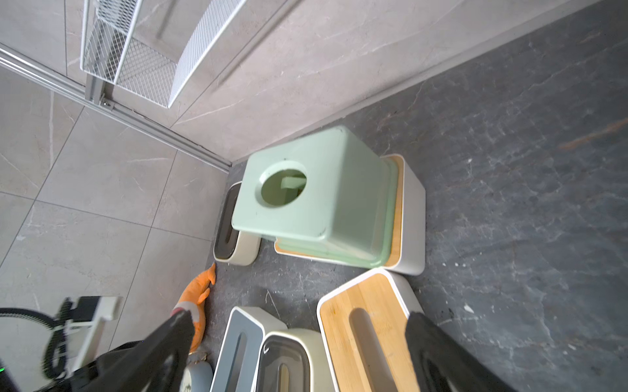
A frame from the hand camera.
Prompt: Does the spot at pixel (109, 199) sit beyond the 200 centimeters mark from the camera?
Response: No

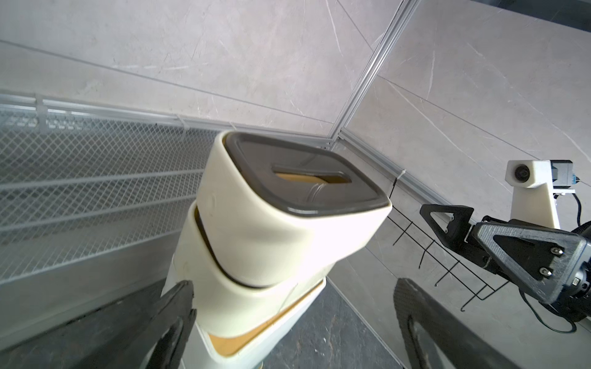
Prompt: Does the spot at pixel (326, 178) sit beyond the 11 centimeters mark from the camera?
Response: Yes

